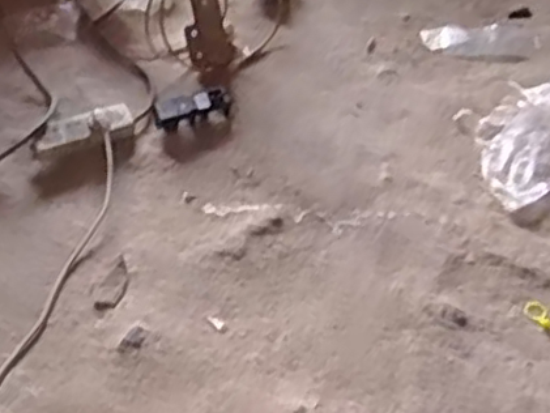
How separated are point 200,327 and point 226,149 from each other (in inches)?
12.56

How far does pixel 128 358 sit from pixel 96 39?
673 millimetres

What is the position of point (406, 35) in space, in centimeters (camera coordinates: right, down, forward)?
(23.5, -30.9, 147.4)

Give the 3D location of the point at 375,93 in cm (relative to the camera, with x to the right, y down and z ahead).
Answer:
(16.4, -18.8, 134.4)

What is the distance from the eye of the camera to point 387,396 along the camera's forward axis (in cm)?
100.0

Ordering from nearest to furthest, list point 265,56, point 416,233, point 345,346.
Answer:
point 345,346, point 416,233, point 265,56

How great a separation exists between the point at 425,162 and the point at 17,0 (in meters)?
0.83

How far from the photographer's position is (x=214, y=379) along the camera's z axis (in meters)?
1.00

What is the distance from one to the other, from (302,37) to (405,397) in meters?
0.69

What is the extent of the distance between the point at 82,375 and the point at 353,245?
42.4 cm

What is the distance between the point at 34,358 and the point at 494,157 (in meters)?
0.74

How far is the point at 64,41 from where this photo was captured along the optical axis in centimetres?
142.2

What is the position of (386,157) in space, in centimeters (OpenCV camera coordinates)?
(16.8, -7.5, 124.5)

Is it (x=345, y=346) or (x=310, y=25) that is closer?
(x=345, y=346)

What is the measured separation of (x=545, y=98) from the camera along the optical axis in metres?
1.27

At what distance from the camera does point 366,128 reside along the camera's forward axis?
4.227ft

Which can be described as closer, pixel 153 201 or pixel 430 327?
pixel 430 327

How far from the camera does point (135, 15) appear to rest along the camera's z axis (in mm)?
1498

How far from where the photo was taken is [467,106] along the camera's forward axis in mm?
1311

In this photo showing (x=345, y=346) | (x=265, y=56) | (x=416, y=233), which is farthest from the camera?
(x=265, y=56)

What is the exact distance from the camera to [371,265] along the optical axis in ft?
3.70

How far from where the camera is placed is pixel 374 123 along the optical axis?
1.30 meters

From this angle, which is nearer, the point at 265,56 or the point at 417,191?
the point at 417,191
